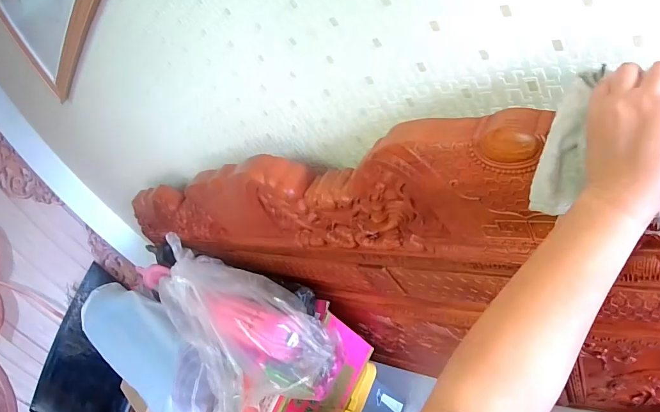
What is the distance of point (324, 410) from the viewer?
783 mm

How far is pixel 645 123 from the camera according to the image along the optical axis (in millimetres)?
181

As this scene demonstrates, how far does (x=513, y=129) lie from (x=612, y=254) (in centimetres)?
15.0

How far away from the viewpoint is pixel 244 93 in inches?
24.57

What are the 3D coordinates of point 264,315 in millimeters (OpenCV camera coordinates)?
(-130, 198, 719)

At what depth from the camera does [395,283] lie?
24.57 inches

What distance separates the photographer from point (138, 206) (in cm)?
119.2

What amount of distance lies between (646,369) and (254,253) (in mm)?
814

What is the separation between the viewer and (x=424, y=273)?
0.550 metres

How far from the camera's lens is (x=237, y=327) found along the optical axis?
0.762 meters

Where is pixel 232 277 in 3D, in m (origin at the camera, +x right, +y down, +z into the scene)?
(-0.210, 0.141, 0.805)

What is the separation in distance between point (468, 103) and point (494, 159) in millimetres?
120

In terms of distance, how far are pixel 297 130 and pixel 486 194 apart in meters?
0.364

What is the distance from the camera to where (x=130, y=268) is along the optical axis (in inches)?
90.63

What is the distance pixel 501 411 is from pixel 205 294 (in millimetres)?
716

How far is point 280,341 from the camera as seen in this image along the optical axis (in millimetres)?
686

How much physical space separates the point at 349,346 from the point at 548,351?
670 mm

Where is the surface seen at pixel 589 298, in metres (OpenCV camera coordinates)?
(0.161, 0.056, 0.203)
